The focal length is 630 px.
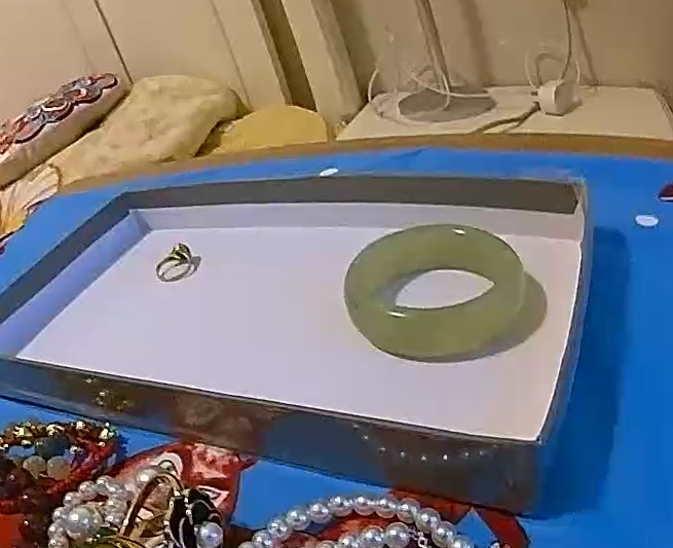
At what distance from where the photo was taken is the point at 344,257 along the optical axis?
0.326 meters

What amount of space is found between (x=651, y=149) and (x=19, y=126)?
0.944 meters

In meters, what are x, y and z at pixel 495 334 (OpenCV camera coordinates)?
(0.063, 0.021, 0.243)

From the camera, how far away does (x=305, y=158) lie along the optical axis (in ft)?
1.450

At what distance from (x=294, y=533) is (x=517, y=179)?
201mm

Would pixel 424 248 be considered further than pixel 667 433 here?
Yes

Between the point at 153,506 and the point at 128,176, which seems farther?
the point at 128,176

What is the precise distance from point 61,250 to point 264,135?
70.1 centimetres

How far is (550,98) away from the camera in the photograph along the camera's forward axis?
867mm

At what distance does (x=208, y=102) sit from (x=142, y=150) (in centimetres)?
19.3

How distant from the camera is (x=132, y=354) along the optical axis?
29.3cm

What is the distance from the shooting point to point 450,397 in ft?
0.749

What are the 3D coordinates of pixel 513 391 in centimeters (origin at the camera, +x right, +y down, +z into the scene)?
(6.6, 3.9, 22.5)

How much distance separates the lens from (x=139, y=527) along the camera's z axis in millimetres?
195

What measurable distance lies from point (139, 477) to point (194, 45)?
107.1 centimetres

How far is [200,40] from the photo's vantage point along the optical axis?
113.2cm

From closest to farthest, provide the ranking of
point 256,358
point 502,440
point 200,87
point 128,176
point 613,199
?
point 502,440
point 256,358
point 613,199
point 128,176
point 200,87

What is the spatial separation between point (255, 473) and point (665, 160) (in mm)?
317

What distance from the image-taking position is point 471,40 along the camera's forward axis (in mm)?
1022

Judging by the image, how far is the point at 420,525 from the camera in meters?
0.178

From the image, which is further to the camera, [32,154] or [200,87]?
[200,87]

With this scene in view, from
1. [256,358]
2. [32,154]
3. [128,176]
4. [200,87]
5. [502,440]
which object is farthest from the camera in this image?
[200,87]

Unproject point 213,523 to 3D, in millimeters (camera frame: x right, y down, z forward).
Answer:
(-36, 75, 179)
